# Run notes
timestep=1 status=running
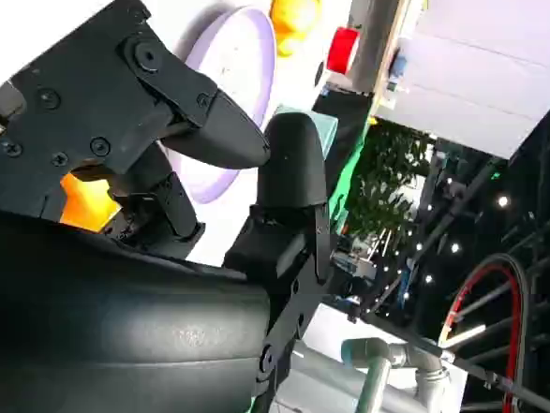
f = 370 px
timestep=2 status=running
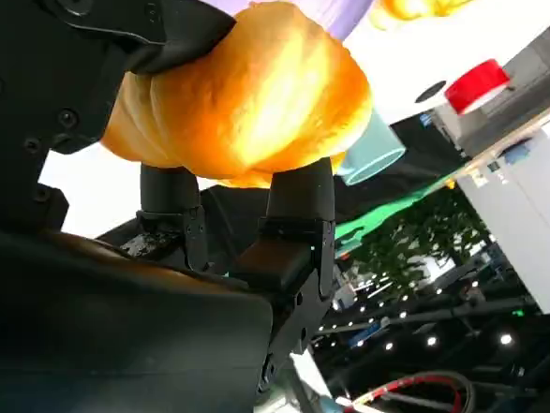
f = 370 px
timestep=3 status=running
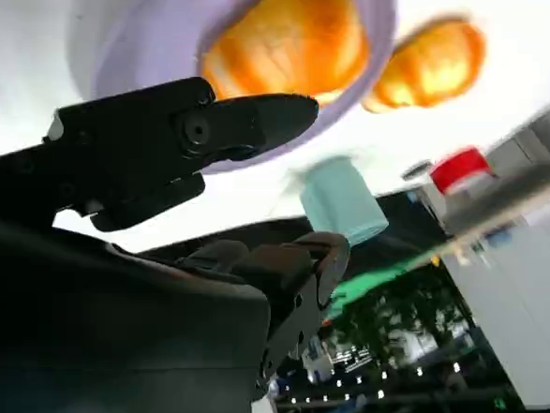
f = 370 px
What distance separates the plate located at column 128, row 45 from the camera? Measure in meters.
0.20 metres
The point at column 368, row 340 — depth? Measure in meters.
4.08 metres
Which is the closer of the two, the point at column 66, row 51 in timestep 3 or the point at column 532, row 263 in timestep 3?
the point at column 66, row 51 in timestep 3
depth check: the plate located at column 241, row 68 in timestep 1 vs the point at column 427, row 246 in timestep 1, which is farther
the point at column 427, row 246 in timestep 1
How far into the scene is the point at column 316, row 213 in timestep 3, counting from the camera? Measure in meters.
0.44 metres
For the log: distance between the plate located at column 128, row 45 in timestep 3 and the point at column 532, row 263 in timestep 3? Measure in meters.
2.43 metres
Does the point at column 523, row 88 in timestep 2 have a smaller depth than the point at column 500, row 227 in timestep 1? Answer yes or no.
yes
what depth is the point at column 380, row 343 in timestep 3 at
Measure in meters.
4.02 metres
